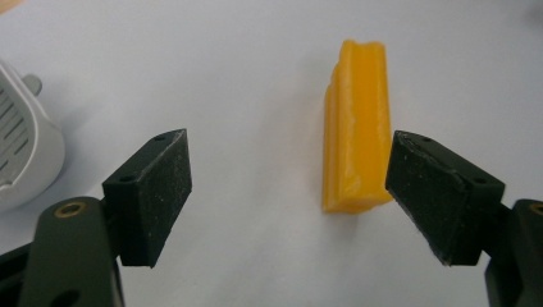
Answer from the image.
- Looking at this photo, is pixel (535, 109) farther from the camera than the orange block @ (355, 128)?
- yes
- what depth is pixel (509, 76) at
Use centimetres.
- 25 cm
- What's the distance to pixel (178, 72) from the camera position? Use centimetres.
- 26 cm
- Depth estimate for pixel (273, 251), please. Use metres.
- 0.21 m
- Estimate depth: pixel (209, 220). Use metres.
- 0.21 m
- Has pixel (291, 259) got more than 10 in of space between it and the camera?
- no
